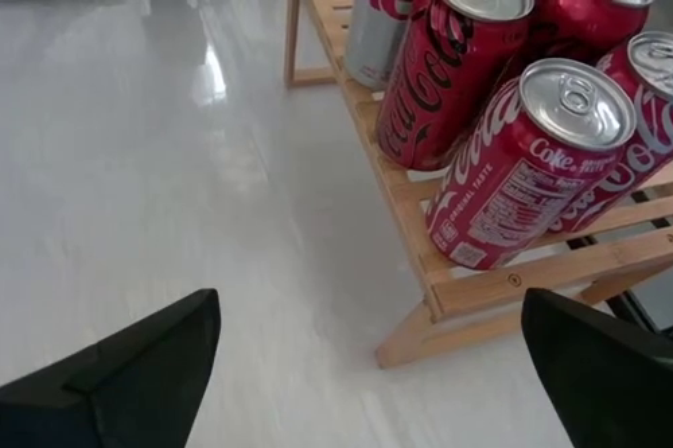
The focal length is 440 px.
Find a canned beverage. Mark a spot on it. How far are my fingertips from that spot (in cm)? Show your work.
Where the fingertips would meet: pixel (374, 317), depth ~ 10.9 cm
Canned beverage: pixel (537, 155), depth ~ 19.1 cm
Forward = object depth - fingertip depth = 19.1 - 10.9 = 8.2 cm
Right of the fingertips ~ 8.0 cm
Down from the fingertips ~ -5.7 cm
Straight-line distance = sqrt(forward**2 + right**2 + down**2) = sqrt(8.2**2 + 8.0**2 + (-5.7)**2) = 12.8 cm
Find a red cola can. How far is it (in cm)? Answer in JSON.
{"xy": [579, 27], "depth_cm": 25.0}
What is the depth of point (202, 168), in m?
0.506
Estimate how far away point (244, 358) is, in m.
0.411
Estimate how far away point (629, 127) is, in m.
0.192
